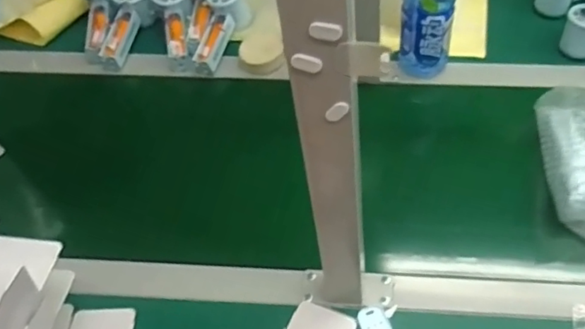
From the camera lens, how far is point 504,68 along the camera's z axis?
786 mm

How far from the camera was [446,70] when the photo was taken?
80.4 centimetres

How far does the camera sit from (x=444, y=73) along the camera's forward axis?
2.639ft

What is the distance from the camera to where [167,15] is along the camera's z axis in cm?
88.5

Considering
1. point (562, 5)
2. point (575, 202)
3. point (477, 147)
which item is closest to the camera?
point (575, 202)

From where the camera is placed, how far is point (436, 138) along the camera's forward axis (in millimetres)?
952

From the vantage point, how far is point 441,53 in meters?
0.766

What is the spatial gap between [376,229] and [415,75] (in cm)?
32.8

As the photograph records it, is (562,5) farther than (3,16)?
No

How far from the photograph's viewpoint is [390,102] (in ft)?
2.915

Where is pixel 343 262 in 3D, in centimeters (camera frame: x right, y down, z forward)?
(5.2, 9.8, 54.4)

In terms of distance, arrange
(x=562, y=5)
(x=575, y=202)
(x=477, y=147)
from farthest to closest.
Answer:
(x=477, y=147) > (x=562, y=5) > (x=575, y=202)

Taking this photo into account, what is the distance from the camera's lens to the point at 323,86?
34.1 cm

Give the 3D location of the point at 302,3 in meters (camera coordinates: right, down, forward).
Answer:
(0.006, -0.084, 0.292)

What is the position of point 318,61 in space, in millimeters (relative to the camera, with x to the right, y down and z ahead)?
(16, -60, 324)

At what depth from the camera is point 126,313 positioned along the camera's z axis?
0.636 meters

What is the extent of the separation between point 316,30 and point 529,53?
0.610 m

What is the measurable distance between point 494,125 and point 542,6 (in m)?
0.204

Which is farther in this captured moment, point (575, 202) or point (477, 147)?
point (477, 147)

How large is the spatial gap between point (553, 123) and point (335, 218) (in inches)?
14.18

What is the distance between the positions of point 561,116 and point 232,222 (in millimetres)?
562

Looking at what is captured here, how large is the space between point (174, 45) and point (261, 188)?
0.280 metres
